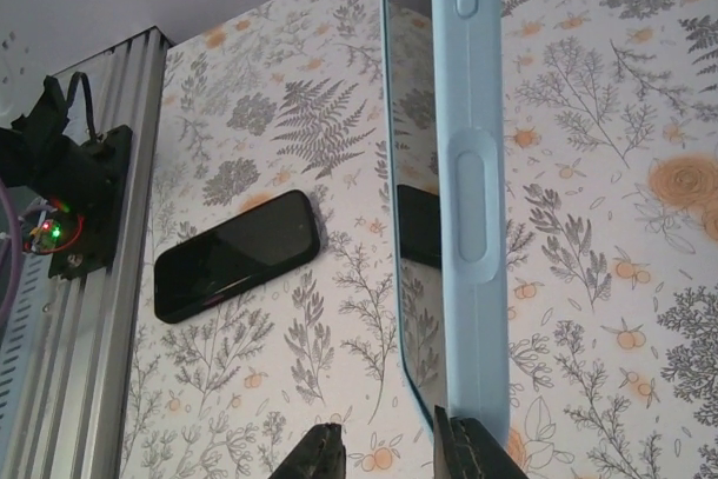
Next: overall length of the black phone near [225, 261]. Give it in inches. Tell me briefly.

Approximately 6.1 inches.

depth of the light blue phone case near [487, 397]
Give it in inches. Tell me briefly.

Roughly 3.6 inches from the viewpoint.

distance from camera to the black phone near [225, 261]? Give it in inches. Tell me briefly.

16.7 inches from the camera.

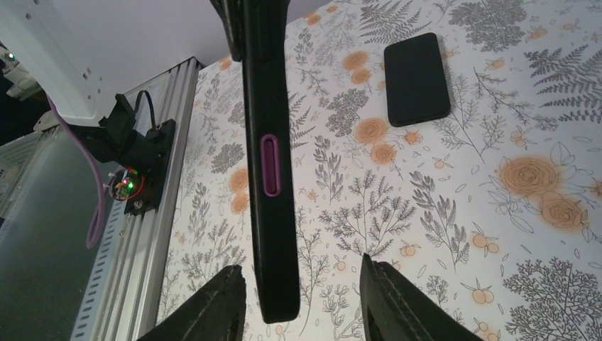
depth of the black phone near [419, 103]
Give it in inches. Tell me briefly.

Roughly 14.5 inches from the viewpoint.

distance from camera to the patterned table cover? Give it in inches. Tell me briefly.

11.7 inches from the camera.

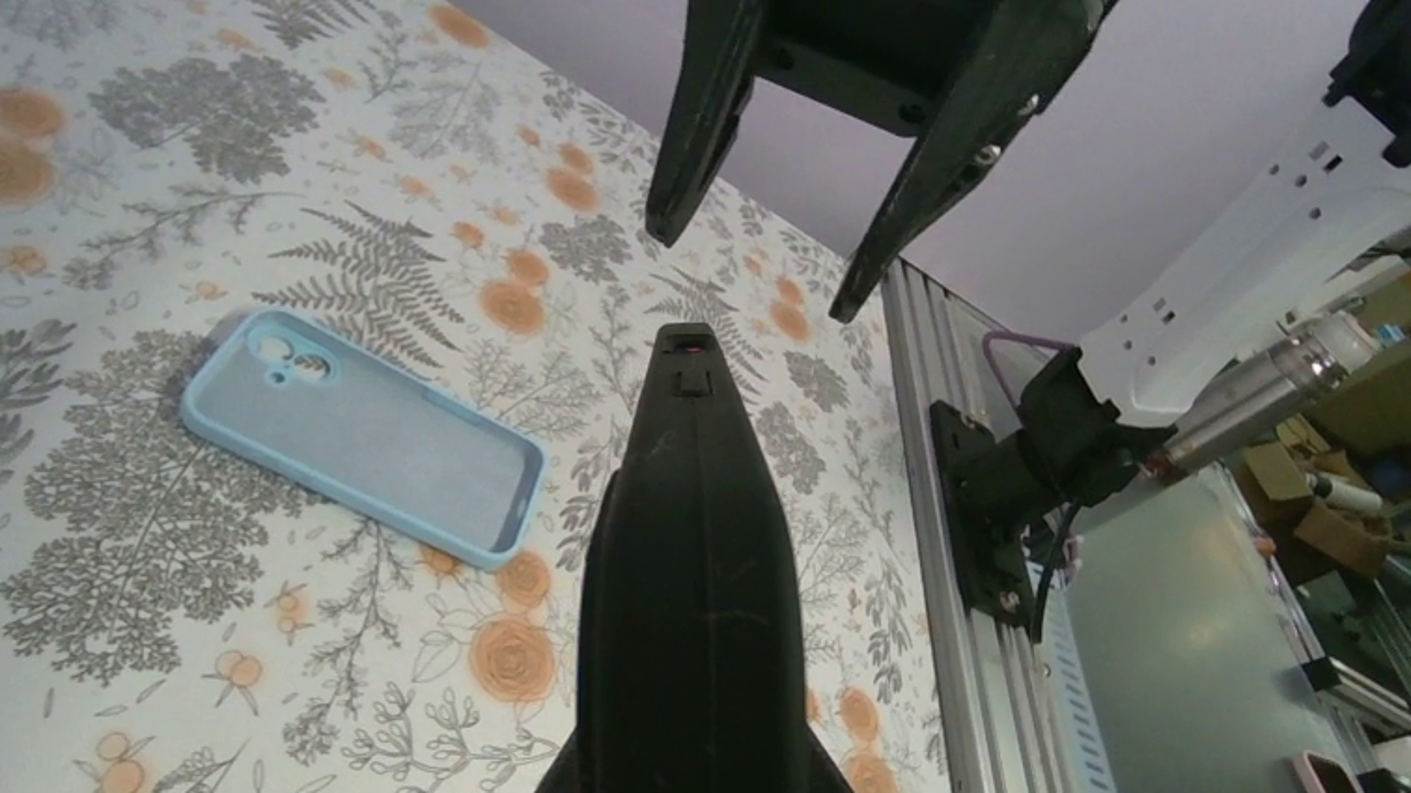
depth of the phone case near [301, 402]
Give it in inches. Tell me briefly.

Roughly 14.1 inches from the viewpoint.

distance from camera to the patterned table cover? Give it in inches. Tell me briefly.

11.0 inches from the camera.

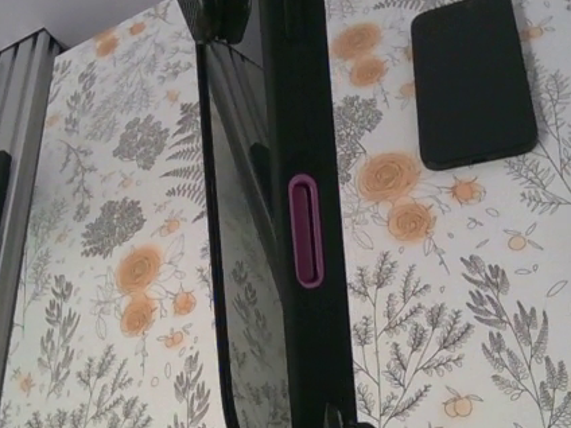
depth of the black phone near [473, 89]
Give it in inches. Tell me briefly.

Roughly 15.2 inches from the viewpoint.

